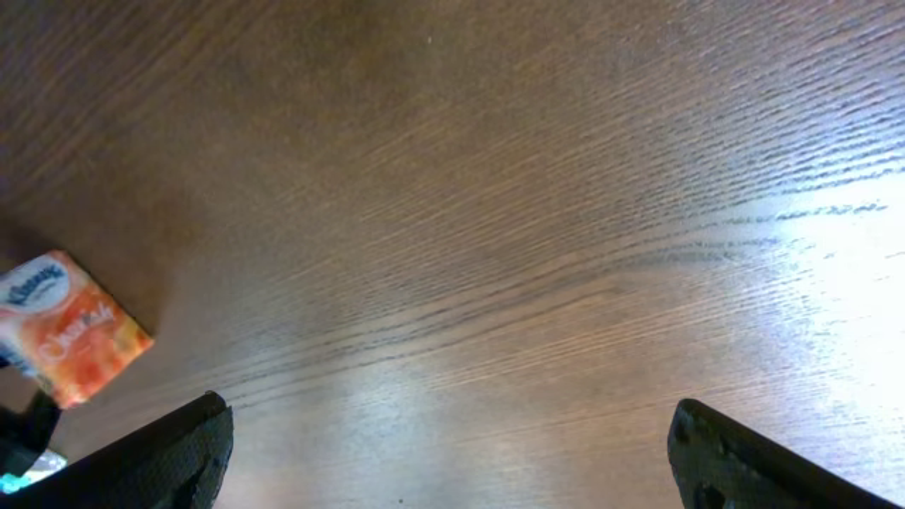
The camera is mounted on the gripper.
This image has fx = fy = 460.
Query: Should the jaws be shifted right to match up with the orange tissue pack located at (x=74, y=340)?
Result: no
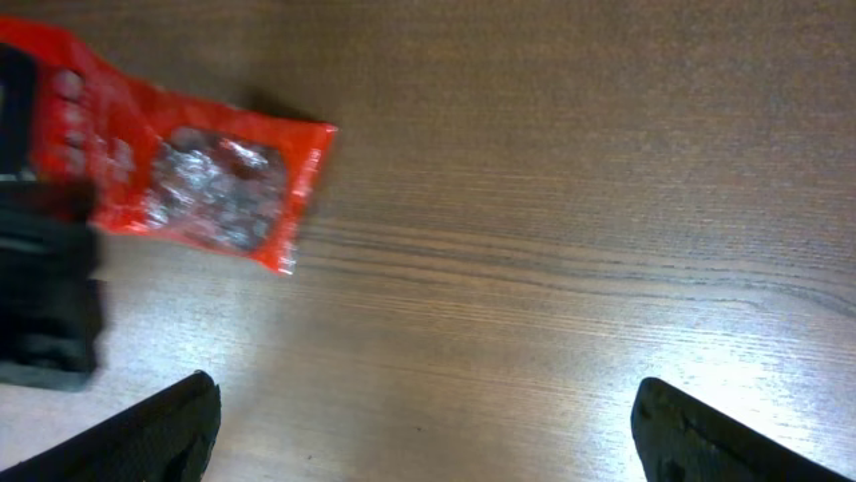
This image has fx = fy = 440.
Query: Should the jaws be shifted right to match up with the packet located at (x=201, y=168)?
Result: no
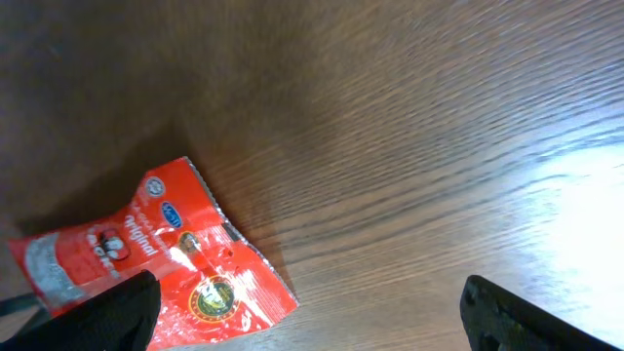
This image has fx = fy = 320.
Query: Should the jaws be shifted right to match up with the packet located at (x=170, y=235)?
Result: no
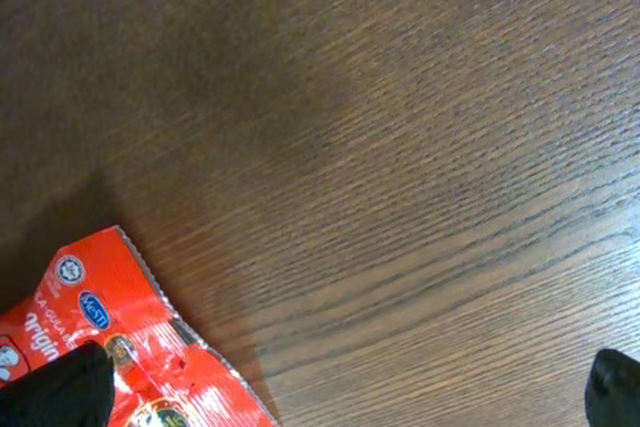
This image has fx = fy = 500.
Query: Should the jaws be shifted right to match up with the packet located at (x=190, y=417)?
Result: no
